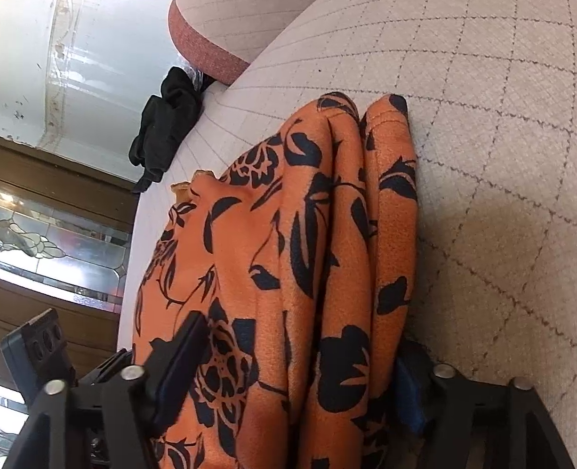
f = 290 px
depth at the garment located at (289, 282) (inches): 3
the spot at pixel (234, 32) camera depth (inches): 15
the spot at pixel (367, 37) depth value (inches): 7
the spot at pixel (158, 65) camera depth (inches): 29
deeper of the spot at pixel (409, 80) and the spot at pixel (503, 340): spot at pixel (409, 80)
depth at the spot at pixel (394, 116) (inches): 4
